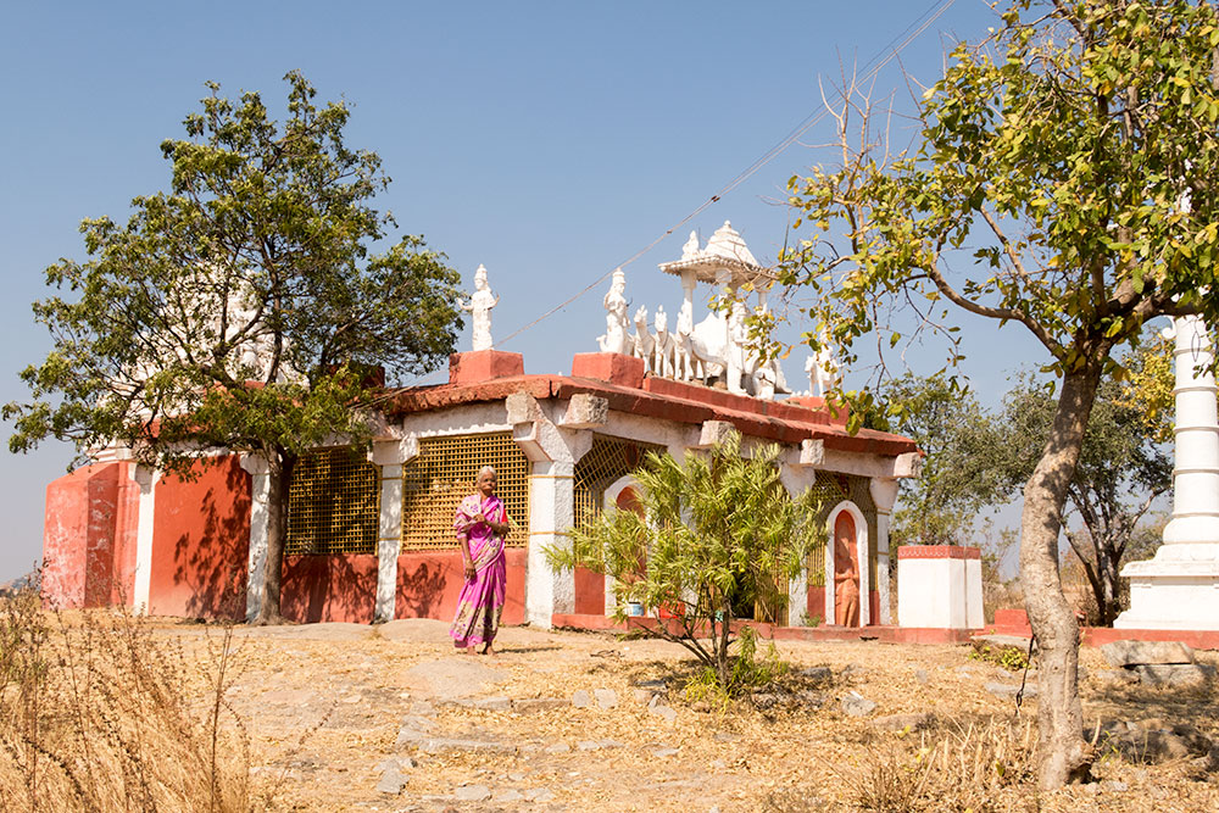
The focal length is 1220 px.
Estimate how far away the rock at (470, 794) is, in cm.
700.0
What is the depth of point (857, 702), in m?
9.13
